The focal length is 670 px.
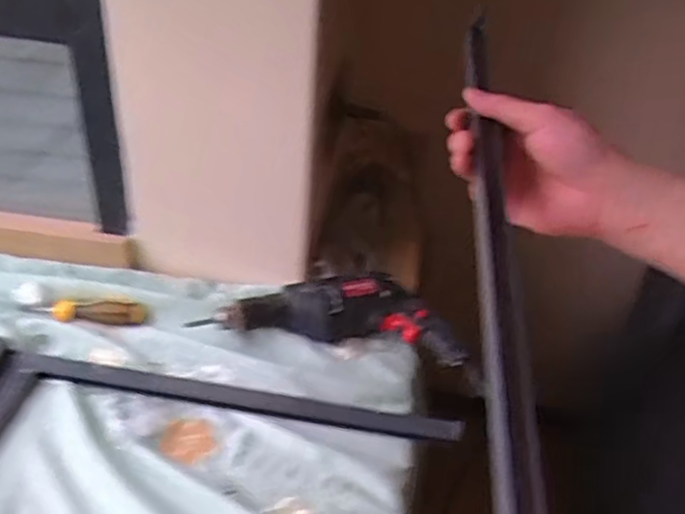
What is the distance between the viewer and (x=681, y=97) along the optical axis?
1.136 meters

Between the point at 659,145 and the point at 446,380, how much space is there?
0.707m

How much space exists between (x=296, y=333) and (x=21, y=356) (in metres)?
0.326

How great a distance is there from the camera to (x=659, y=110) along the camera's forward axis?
1154mm

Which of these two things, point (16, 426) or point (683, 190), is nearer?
point (683, 190)

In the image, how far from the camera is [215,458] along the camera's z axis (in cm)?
72.3

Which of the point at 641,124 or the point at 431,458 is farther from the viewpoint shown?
the point at 641,124

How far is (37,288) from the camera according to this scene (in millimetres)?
857

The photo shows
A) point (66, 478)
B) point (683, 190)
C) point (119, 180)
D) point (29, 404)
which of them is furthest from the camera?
point (119, 180)

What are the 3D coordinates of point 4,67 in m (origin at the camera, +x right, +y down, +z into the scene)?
(-0.406, -0.228, 0.806)

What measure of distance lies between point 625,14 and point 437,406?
696 mm

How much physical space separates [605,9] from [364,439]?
811mm

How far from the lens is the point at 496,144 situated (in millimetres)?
472

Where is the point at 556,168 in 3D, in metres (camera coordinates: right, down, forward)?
(0.147, -0.061, 0.458)

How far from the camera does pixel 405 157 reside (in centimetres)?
129.6

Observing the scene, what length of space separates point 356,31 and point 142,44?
0.893ft

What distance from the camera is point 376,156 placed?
129.0 centimetres

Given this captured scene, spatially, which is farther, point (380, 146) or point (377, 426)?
point (380, 146)

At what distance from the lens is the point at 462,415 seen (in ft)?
2.560

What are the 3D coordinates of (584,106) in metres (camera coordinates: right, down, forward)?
(0.406, -0.252, 1.116)

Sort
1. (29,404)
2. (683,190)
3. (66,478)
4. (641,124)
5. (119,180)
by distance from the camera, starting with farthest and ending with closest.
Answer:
(641,124), (119,180), (29,404), (66,478), (683,190)

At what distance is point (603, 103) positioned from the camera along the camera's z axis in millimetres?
1127

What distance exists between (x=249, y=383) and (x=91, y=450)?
0.188m
